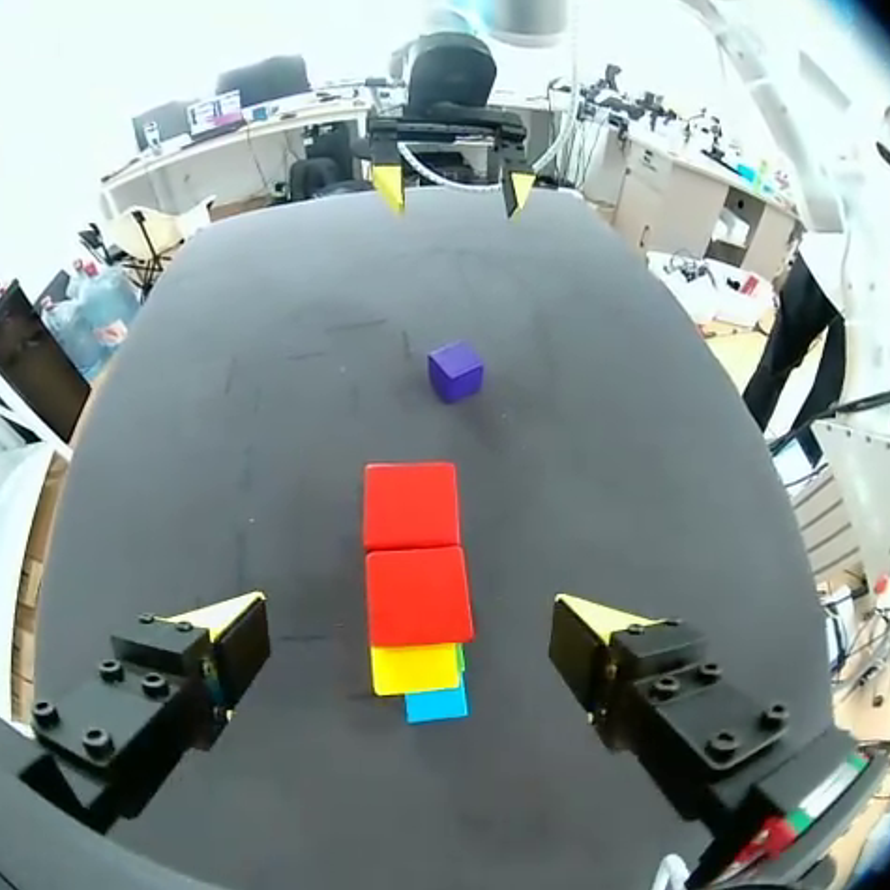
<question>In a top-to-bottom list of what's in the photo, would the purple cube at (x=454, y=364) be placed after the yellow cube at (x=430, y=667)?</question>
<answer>No.</answer>
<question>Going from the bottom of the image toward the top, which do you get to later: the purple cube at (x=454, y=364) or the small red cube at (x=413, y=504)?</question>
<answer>The purple cube.</answer>
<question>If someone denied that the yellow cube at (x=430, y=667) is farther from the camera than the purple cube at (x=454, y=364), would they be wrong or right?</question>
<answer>Right.</answer>
